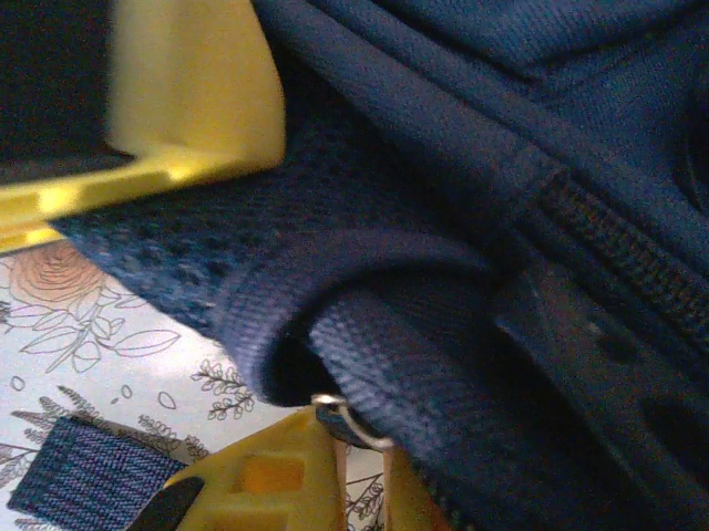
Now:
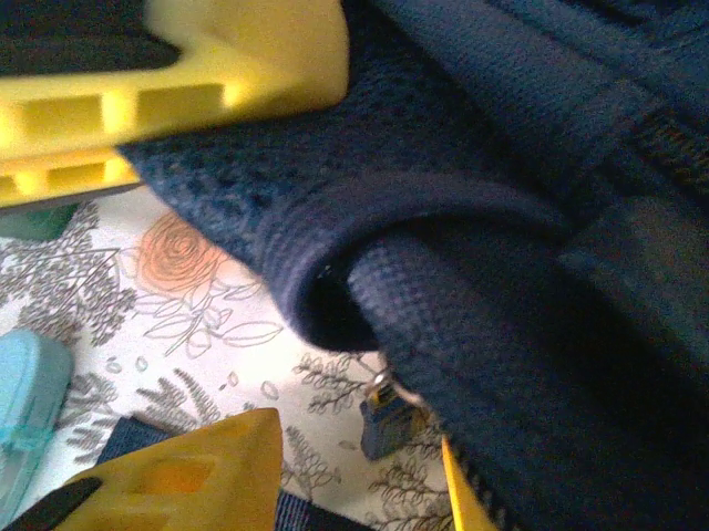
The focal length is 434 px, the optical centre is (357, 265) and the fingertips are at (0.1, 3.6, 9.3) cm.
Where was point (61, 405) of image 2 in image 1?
out of view
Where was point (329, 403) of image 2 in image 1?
[230, 408]
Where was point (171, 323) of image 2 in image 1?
[53, 336]
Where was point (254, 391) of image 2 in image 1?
[149, 402]
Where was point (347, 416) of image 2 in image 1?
[249, 420]
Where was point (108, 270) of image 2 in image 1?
out of view
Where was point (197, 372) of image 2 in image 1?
[85, 387]
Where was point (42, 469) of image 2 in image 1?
out of view
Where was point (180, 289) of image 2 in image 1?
[63, 299]
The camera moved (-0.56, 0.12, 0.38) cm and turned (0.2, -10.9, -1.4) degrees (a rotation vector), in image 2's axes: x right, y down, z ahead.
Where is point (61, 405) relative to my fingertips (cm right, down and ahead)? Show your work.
Same point in image 1: out of view, so can't triangulate
Estimated depth ≈ 14.3 cm
Right of the camera ≈ -9.9 cm
Down from the camera ≈ 4.7 cm
From the fingertips = (right, down, depth) - fingertips = (-9.9, 4.7, 14.3) - (0.1, 3.6, 9.3) = (-10.0, 1.1, 5.0) cm
Between the fingers? no
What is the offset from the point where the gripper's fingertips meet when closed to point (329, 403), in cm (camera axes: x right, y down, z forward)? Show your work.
Same point in image 1: (230, 408)
Lens distortion: small
With the camera's turn undone = (230, 408) rotated by (-0.2, 10.9, 1.4) degrees = (312, 402)
Parallax in x = 312 - 329 = -17 px
Pixels from centre = 312 - 357 = -45 px
Depth = (focal length * move right - pixels from centre * move ahead) / parallax = (434 * (-0.56) - (-45) * 0.38) / (-17) = (-243.04 - (-17.1)) / (-17) = -225.94 / (-17) = 13.3 cm
Right of the camera = (x - centre x) * depth / focal length = (329 - 357) * 13.3 / 434 = -0.9 cm
Down from the camera = (y - centre y) * depth / focal length = (403 - 265) * 13.3 / 434 = 4.2 cm
From the fingertips = (right, down, depth) - fingertips = (-0.9, 4.2, 13.3) - (0.1, 3.6, 9.3) = (-1.0, 0.6, 4.0) cm
Between the fingers? no
